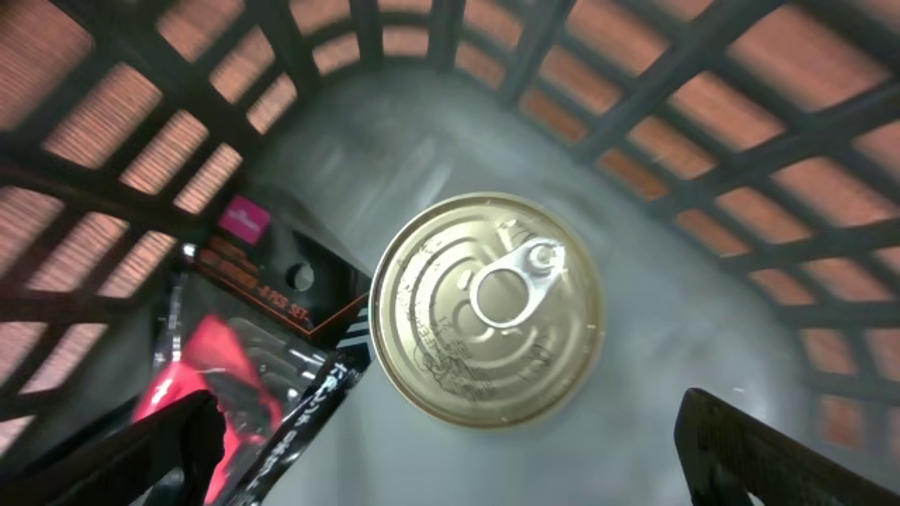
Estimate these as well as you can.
[request] lateral delta fingertips to the pull-tab tin can
Tell me briefly.
[reply] About 15 millimeters to the right, I think.
[request] Please report the distance between the lens and the pull-tab tin can. Tell me briefly.
[reply] 178 millimeters.
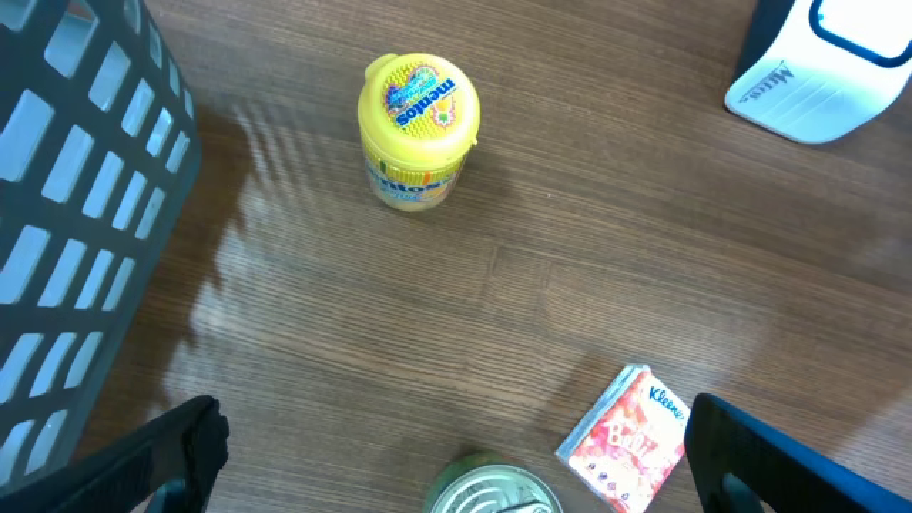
[request] lateral delta fingertips to the can near 419,109
Tell me briefly.
[reply] About 16 millimeters to the left, I think.
[request] Please report the distance between the lens and the red packet. Tell me briefly.
[reply] 254 millimeters.
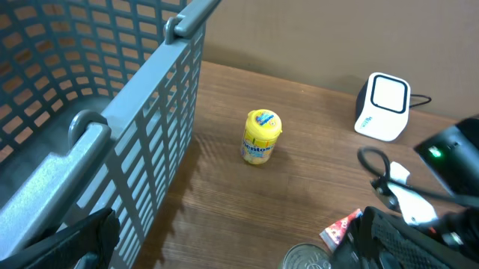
[request] lateral delta fingertips to the can near 263,126
Tell me briefly.
[reply] About 37 millimeters to the right, I think.
[request] Please report the distance between the lens and the can near 263,126. Tell me briefly.
[reply] 372 millimeters.
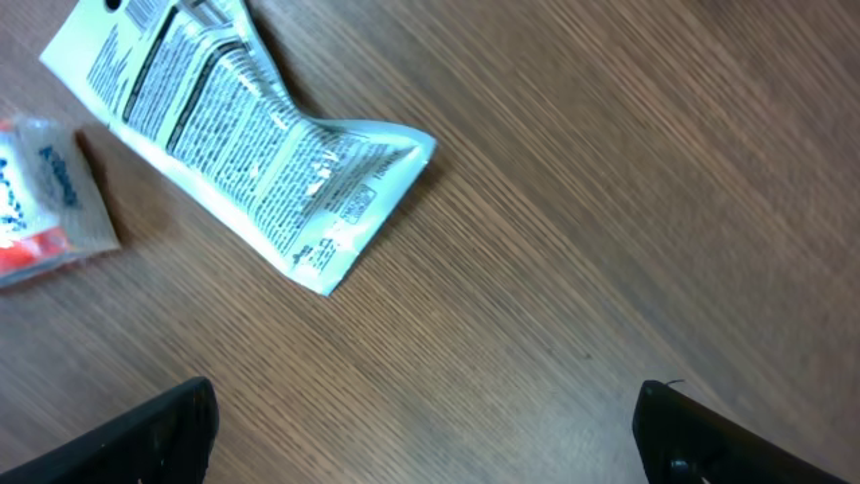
[request] lateral delta fingertips to the packet near 55,222
Tell me briefly.
[reply] About 131 millimeters to the left, I think.
[request] Please report the distance between the lens and the packet near 55,222. Tell me briefly.
[reply] 152 millimeters.
